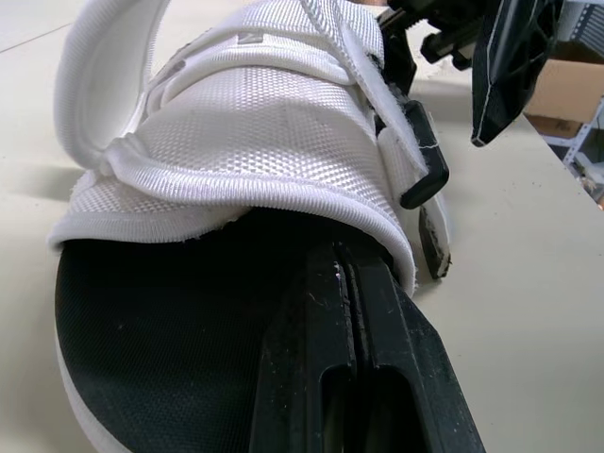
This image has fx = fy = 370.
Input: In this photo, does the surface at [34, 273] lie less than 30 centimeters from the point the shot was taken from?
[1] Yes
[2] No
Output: [1] Yes
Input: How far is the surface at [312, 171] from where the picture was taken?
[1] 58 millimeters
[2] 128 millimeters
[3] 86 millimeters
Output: [3] 86 millimeters
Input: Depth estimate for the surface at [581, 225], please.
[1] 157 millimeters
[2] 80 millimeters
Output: [1] 157 millimeters
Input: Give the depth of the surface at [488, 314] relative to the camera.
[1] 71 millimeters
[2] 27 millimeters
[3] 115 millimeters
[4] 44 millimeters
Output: [3] 115 millimeters
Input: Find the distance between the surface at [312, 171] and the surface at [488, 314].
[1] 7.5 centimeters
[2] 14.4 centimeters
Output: [1] 7.5 centimeters
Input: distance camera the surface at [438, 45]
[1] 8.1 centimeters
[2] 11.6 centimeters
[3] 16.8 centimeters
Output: [3] 16.8 centimeters
